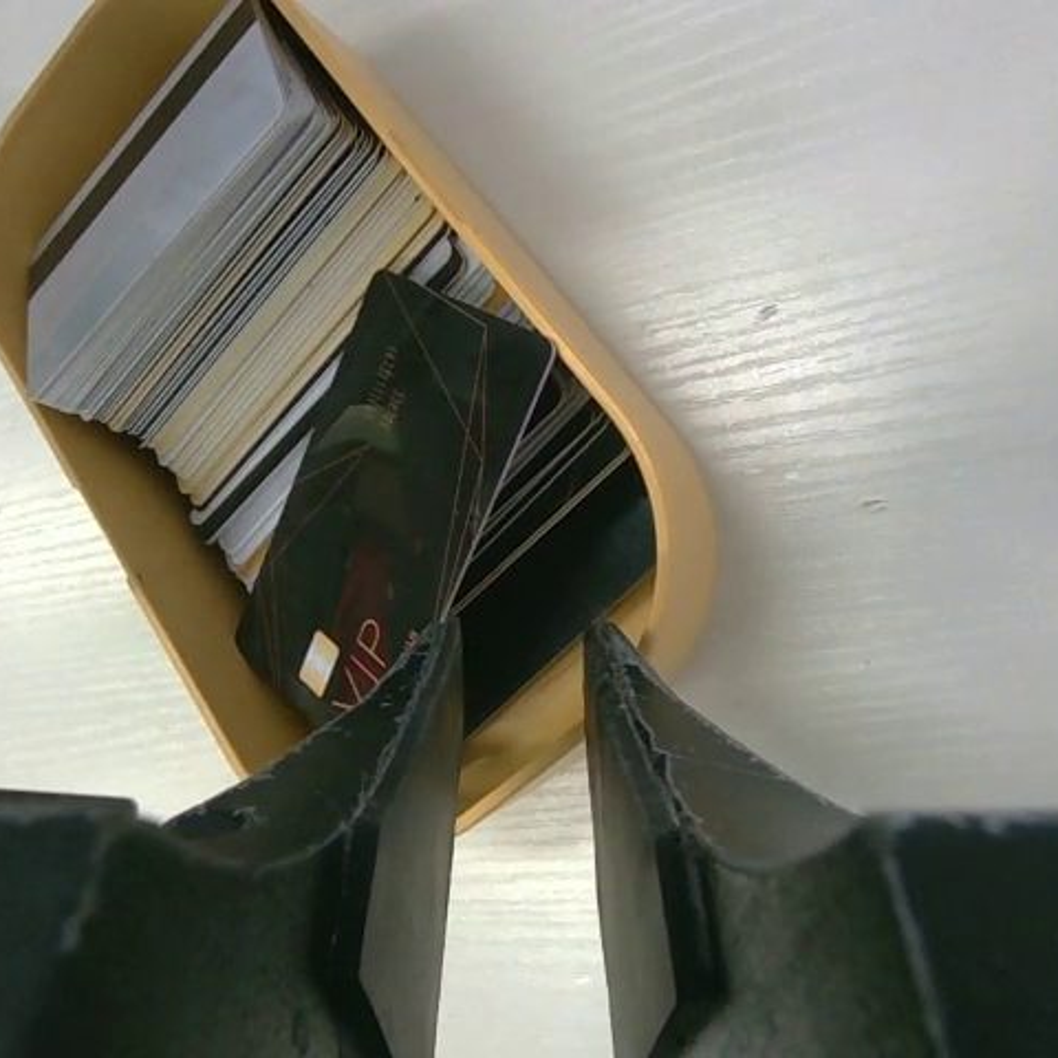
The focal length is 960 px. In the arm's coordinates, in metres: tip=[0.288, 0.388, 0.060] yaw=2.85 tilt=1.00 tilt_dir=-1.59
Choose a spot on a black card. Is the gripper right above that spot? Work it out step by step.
Black card: at (422, 413)
Going straight down, the gripper lands at: (619, 627)
Gap right in the image ≈ -0.027 m
Gap up in the image ≈ 0.040 m
Image right, in the arm's axes = (cos(yaw), sin(yaw)) = (cos(2.85), sin(2.85)) = (-0.958, 0.287)
Image up, in the arm's axes = (-sin(yaw), cos(yaw)) = (-0.287, -0.958)
Move = gap right * image right + gap up * image up = -0.027 * (-0.958, 0.287) + 0.040 * (-0.287, -0.958) = (0.014, -0.046) m
New position = tip + move = (0.288, 0.388) + (0.014, -0.046) = (0.302, 0.342) m
Length of the move = sqrt(0.014^2 + (-0.046)^2) = 0.048 m
Lined up (within 0.02 m)? 0.048 >= 0.02, so no
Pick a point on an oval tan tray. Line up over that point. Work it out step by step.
Oval tan tray: at (124, 49)
Going straight down, the gripper lands at: (619, 627)
Gap right in the image ≈ -0.103 m
Gap up in the image ≈ 0.127 m
Image right, in the arm's axes = (cos(yaw), sin(yaw)) = (cos(2.85), sin(2.85)) = (-0.958, 0.287)
Image up, in the arm's axes = (-sin(yaw), cos(yaw)) = (-0.287, -0.958)
Move = gap right * image right + gap up * image up = -0.103 * (-0.958, 0.287) + 0.127 * (-0.287, -0.958) = (0.062, -0.151) m
New position = tip + move = (0.288, 0.388) + (0.062, -0.151) = (0.350, 0.237) m
Length of the move = sqrt(0.062^2 + (-0.151)^2) = 0.163 m
Already lined up (within 0.02 m)? 0.163 >= 0.02, so no
